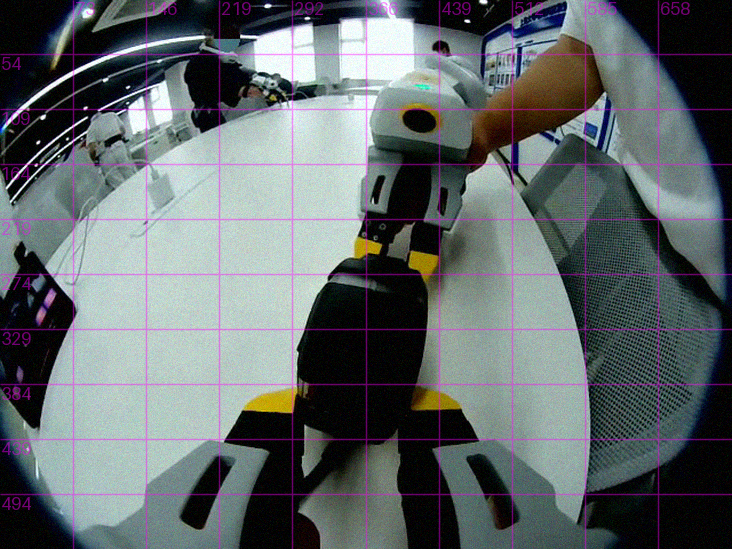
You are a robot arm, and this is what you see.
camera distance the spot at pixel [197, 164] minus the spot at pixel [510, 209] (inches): 6.9
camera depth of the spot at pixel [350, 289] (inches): 3.1
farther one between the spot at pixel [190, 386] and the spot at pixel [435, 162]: spot at pixel [435, 162]
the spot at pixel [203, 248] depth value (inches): 9.2
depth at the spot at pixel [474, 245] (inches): 9.4
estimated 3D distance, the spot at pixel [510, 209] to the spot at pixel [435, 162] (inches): 8.0
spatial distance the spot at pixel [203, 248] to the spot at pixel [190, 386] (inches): 6.4
